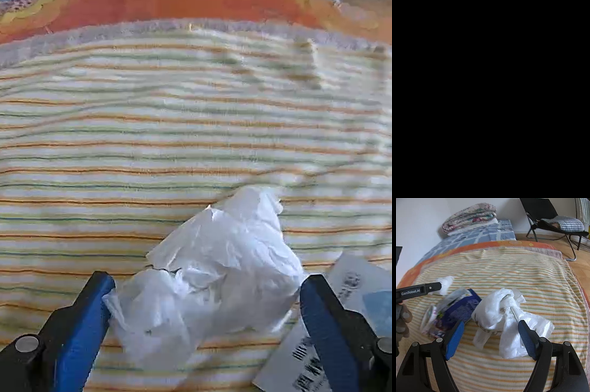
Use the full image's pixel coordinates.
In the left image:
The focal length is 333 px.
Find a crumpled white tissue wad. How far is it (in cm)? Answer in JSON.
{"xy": [219, 278], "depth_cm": 11.2}
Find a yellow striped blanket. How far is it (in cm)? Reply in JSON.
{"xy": [96, 154], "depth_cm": 16.4}
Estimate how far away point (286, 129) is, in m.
0.188
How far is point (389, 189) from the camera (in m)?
0.175
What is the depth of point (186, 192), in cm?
15.9
